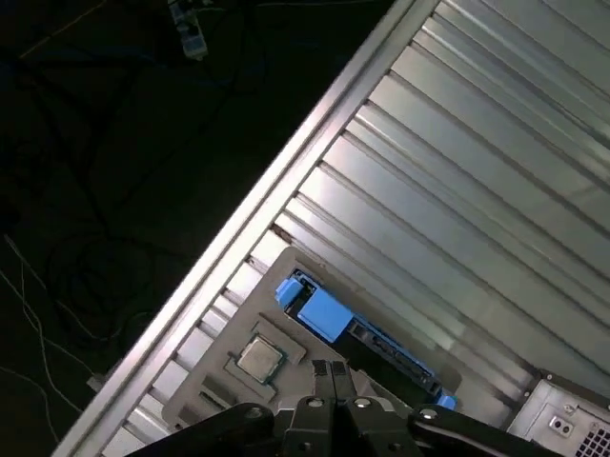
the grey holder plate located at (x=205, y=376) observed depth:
356mm
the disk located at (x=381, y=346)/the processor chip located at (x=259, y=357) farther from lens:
The processor chip
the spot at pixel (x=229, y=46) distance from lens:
1220mm
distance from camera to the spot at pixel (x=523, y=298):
380mm
